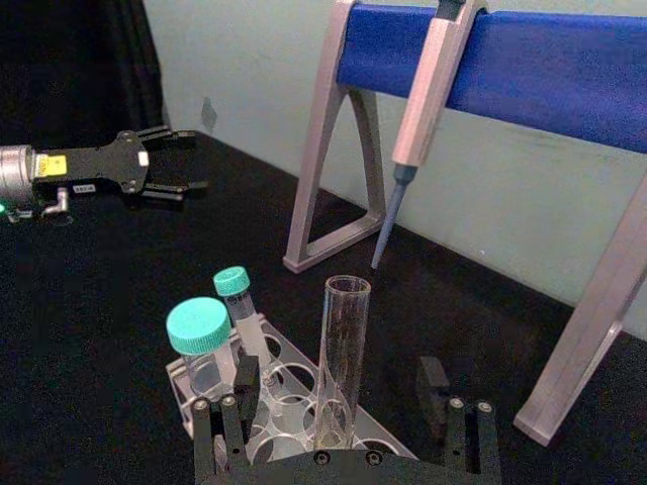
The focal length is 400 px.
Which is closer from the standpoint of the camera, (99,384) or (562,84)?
(562,84)

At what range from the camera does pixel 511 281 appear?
447 millimetres

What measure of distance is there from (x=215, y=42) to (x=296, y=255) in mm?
486

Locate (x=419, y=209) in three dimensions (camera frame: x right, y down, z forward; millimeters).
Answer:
(129, -44, 523)

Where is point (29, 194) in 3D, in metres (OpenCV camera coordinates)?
(-0.260, -0.043, 0.352)

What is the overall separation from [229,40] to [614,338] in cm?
69.4

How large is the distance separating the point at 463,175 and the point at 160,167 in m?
0.535

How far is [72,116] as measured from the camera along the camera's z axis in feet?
2.863

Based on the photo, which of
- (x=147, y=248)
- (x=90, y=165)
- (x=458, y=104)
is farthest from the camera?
(x=147, y=248)

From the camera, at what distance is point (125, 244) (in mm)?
515

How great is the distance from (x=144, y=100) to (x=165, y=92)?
55 mm

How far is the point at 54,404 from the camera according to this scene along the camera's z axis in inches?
12.69

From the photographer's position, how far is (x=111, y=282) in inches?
17.75

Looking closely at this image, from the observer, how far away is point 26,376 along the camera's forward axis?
345mm

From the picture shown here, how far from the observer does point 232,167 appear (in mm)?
720

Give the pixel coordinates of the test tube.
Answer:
(343, 345)

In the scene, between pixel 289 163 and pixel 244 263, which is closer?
pixel 244 263

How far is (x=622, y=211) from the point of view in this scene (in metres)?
0.357
